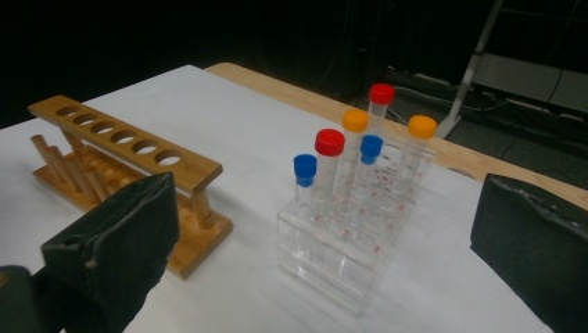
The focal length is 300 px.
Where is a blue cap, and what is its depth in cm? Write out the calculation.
Pixel: (305, 161)
Endpoints: (305, 154), (305, 186)
Apparent span = 186 − 154 = 32 px
True span ≈ 2.2 cm
Depth = focal length × true span ÷ apparent span = 300 × 2.2 ÷ 32 = 20.6 cm
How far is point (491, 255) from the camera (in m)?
0.08
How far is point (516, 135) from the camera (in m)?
1.57
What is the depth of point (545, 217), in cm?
6.6
